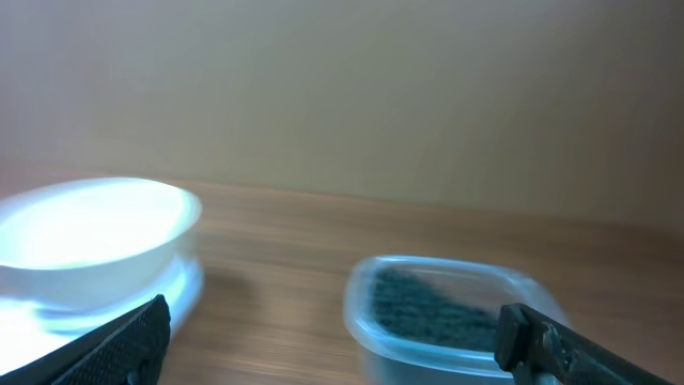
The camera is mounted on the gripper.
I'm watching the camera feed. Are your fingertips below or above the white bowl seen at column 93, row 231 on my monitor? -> Below.
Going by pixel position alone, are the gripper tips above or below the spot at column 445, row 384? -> Above.
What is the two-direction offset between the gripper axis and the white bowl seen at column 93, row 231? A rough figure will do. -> 11 in to the left and 5 in down.
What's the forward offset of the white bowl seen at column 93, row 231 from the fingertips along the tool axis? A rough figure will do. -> 10 in.
